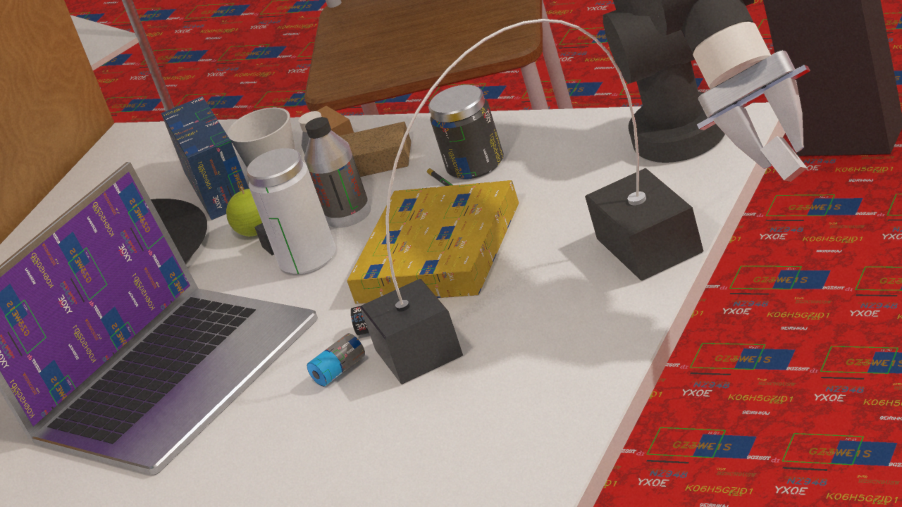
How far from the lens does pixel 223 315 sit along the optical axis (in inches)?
102.01

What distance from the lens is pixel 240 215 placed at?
2725mm

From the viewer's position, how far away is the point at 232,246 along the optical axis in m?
2.753

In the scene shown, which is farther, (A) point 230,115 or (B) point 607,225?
(A) point 230,115

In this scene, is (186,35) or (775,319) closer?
(775,319)

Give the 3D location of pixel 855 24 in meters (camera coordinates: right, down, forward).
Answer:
(0.736, -0.418, 3.896)

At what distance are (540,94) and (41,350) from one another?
4.998 feet

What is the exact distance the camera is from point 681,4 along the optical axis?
2190 millimetres

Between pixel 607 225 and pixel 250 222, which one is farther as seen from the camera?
pixel 250 222

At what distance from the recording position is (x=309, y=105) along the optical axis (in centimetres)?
385.3

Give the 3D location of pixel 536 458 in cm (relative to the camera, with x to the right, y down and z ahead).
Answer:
(8.8, 21.1, 220.5)

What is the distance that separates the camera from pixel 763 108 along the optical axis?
2679 millimetres

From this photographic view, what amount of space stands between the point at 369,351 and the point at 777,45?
5.755ft

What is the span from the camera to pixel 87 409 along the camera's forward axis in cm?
249.6

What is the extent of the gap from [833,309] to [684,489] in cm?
49.5

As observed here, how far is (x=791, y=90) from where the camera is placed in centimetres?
217.3

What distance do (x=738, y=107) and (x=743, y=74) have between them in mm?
34
